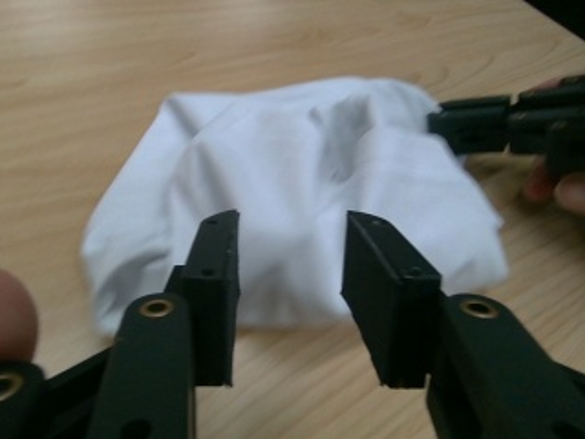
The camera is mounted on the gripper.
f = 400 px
Prompt: Tell me the distance from the viewpoint to pixel x=238, y=353.
Response: About 0.146 metres.

Prompt: Now find how far pixel x=52, y=138 is from pixel x=225, y=282.
Response: About 0.155 metres.

Prompt: Pixel x=52, y=138 — depth?
Response: About 0.178 metres.

Prompt: How far from the camera would you say pixel x=287, y=352 is?
Response: About 0.152 metres.

Prompt: Let me know the depth of pixel x=326, y=19.
Response: About 0.316 metres.

